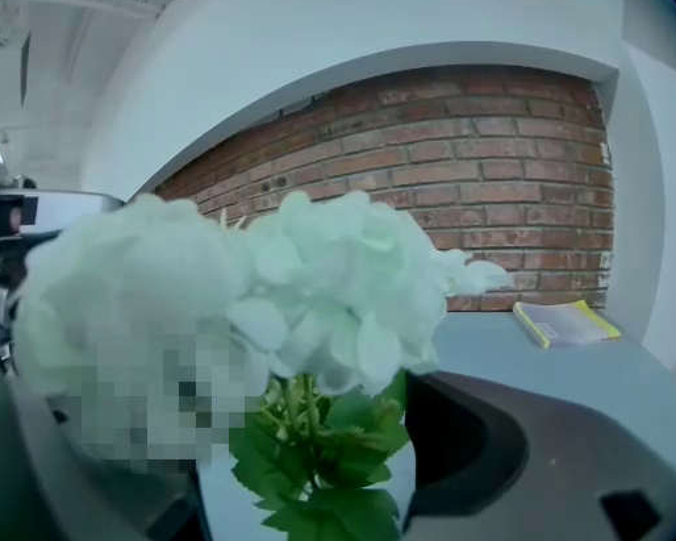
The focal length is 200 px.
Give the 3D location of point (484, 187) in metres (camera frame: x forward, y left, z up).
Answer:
(0.446, -0.385, 0.212)

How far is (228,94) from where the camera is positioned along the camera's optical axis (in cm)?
44.5

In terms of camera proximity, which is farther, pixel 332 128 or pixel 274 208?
pixel 274 208

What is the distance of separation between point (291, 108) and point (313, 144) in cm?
15.6

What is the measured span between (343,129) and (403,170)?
21.1 cm

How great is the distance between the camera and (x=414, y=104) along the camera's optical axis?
440mm

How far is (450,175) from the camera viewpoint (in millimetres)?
467

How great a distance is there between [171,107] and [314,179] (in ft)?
2.49

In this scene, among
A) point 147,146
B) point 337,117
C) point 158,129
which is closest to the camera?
point 337,117

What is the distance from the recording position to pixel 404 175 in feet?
1.66

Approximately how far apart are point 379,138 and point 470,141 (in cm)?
24.2

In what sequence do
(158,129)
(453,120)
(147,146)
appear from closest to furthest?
(453,120), (158,129), (147,146)

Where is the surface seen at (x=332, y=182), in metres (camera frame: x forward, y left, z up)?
(0.573, 0.014, 0.266)

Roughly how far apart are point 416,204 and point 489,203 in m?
0.20

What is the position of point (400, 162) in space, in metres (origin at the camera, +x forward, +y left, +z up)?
(0.499, -0.175, 0.290)

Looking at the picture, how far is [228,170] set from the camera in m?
0.68

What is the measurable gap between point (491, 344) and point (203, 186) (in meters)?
1.16

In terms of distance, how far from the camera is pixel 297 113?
1.770ft

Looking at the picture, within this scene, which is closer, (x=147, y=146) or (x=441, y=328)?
(x=441, y=328)

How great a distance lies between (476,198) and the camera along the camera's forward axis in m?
0.46

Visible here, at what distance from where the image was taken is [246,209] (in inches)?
27.46

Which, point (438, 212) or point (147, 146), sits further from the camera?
point (147, 146)

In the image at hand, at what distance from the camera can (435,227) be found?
51.3 centimetres
